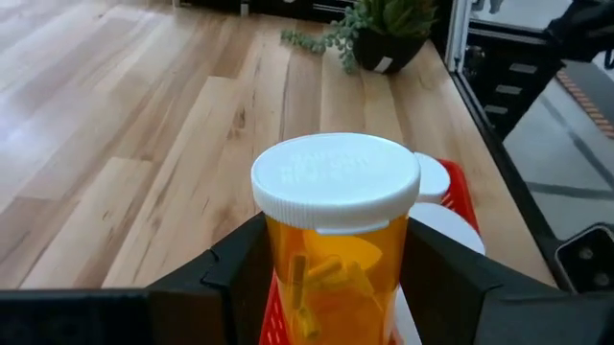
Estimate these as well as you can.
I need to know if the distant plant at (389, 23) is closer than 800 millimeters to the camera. yes
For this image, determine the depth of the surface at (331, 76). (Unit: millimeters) 411 millimeters
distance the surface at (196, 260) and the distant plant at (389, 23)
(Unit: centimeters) 36.5 centimeters
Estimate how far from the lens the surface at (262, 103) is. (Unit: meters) 0.346 meters
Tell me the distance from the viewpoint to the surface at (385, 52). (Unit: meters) 0.390 meters
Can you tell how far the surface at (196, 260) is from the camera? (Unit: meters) 0.069 meters
